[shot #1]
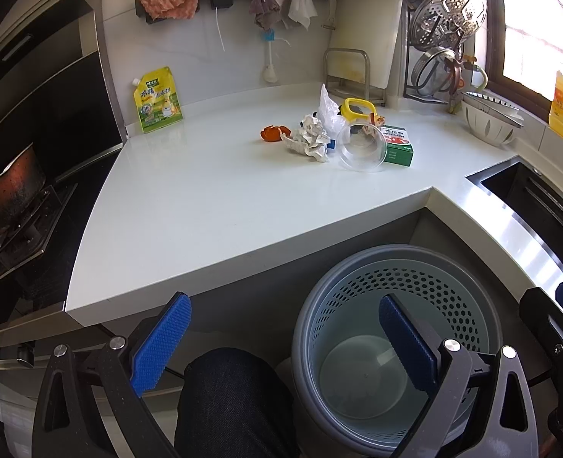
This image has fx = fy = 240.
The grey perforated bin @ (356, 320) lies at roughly 15.0 in from the camera.
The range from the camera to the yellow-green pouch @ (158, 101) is 20.7 in.
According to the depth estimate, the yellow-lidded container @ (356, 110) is 15.7 in from the camera.
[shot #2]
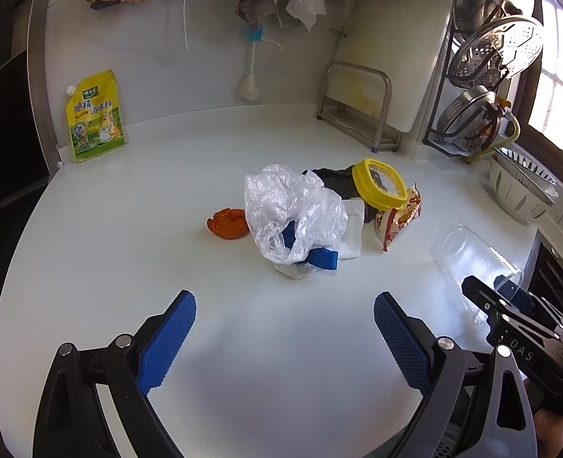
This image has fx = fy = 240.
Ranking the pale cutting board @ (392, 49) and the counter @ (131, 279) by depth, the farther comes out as the pale cutting board.
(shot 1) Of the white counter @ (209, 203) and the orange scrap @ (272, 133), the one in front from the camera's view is the white counter.
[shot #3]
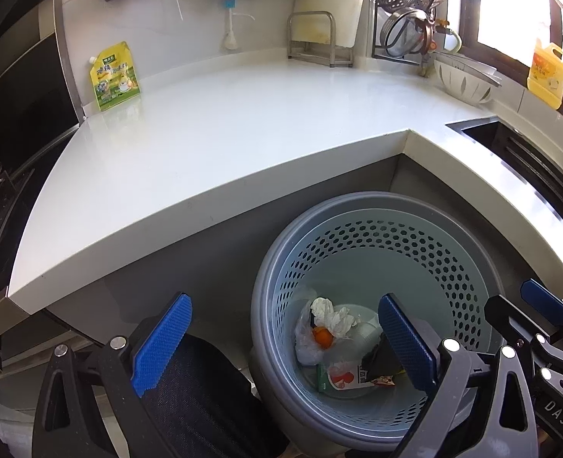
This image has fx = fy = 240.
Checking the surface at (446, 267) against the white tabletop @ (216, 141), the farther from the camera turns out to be the surface at (446, 267).
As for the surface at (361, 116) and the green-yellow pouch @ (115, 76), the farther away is the green-yellow pouch @ (115, 76).
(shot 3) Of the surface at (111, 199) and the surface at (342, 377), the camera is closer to the surface at (111, 199).
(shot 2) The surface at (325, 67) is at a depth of 18.6 in.
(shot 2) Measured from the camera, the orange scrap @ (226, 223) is 8.5 in away.
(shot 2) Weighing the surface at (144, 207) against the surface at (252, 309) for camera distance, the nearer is the surface at (252, 309).
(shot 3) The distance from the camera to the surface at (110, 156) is 8.9 in.
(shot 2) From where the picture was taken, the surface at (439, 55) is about 10.8 in away.
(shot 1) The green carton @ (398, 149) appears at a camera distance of 12.0 in.
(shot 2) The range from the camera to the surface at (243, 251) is 8.6 in.
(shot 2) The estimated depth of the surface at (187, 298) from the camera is 4.1 in.
